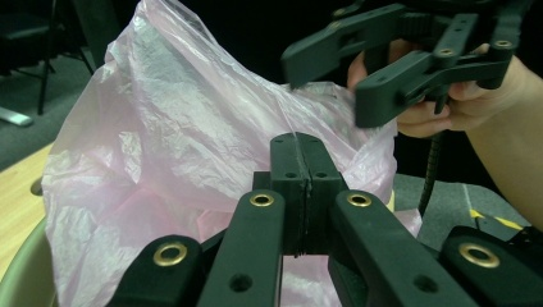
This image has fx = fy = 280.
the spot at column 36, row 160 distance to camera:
462 millimetres
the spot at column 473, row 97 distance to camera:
178 millimetres
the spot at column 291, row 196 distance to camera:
80 millimetres
